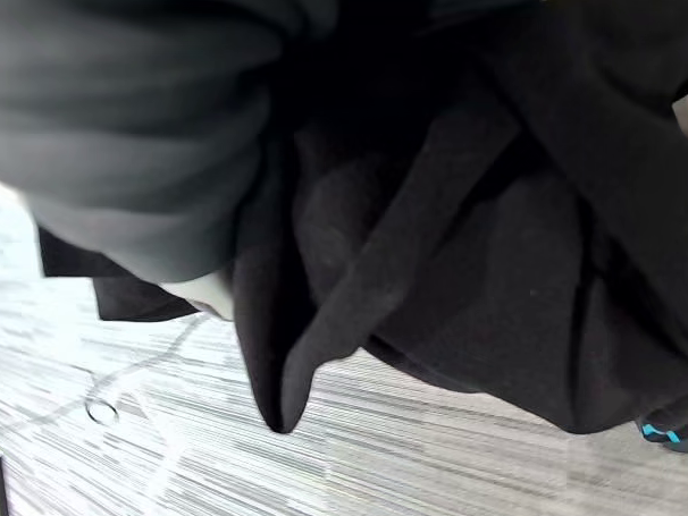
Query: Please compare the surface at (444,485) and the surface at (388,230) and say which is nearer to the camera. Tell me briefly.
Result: It looks like the surface at (388,230) is nearer.
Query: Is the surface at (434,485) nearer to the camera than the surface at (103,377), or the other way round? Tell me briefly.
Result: It looks like the surface at (434,485) is nearer.
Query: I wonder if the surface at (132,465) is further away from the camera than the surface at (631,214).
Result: Yes
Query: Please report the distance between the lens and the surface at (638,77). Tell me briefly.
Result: It's 9.3 cm away.
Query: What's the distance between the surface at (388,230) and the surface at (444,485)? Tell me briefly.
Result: Estimated: 71.7 cm.
